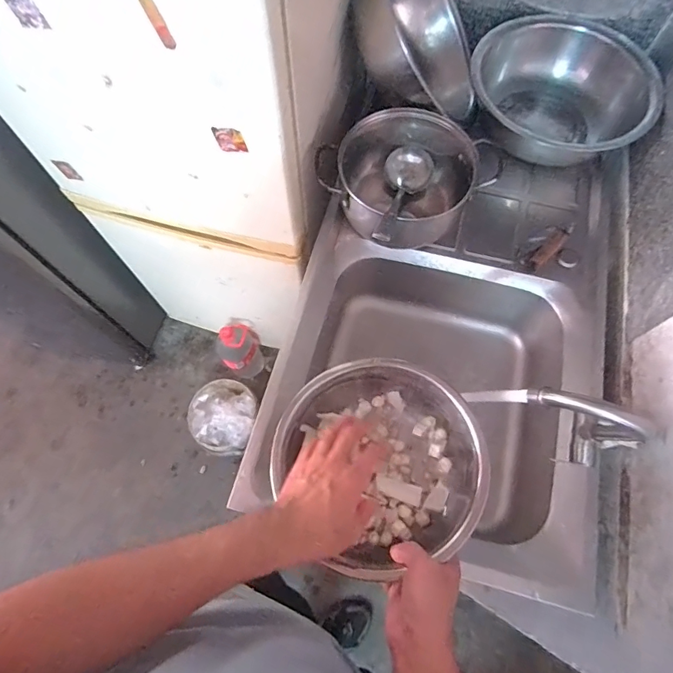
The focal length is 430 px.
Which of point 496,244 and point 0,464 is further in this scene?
point 0,464

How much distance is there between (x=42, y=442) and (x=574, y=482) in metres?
1.543

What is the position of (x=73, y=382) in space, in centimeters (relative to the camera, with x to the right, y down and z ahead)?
(-91.6, 15.9, 149.8)

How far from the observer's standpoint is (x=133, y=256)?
3.745 feet

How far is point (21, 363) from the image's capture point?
4.968 feet

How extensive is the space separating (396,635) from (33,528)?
1383mm

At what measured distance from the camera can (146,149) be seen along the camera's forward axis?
0.683 meters

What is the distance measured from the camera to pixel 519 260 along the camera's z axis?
2.559ft

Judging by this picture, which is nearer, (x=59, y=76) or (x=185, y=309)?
(x=59, y=76)

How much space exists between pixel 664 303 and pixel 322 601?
3.776 feet

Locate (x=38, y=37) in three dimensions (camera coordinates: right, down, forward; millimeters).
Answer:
(-367, -369, 531)

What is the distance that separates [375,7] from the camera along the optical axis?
690 mm

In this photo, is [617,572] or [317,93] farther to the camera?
[317,93]

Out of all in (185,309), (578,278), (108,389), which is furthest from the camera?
(108,389)

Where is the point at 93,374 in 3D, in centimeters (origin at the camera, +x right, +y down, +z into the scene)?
(-85.0, 13.1, 150.8)

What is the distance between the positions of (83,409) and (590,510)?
4.905 ft

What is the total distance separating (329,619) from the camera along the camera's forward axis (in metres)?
1.216

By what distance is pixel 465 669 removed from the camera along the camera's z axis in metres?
1.293

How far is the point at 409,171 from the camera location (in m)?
0.821

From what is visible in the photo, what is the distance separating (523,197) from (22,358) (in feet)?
5.446

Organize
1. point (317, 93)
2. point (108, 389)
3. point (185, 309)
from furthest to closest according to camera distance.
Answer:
1. point (108, 389)
2. point (185, 309)
3. point (317, 93)

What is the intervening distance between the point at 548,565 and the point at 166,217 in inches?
34.60

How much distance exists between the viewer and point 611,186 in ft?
2.725
